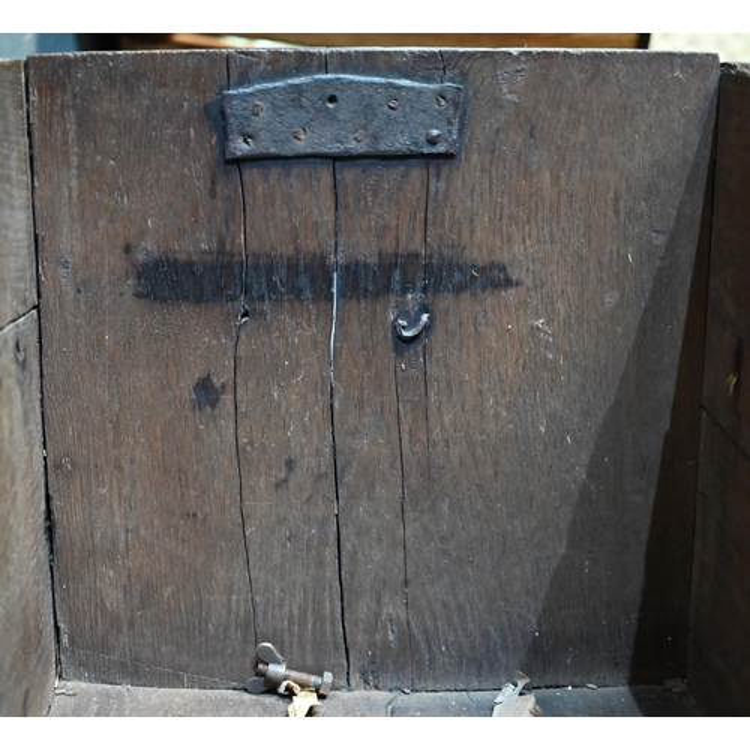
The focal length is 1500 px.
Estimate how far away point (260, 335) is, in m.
0.906
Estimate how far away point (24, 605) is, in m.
0.879
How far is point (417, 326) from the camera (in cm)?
90.5
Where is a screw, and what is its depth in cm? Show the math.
Position in the image: (281, 674)
Opposite edges: (257, 668), (332, 684)
Apparent size = sqrt((332 - 257)^2 + (684 - 668)^2) = 77 px
Physical size: about 4.8 cm
Depth = focal length * physical size / apparent size = 1500 * 4.8 / 77 = 93.5 cm
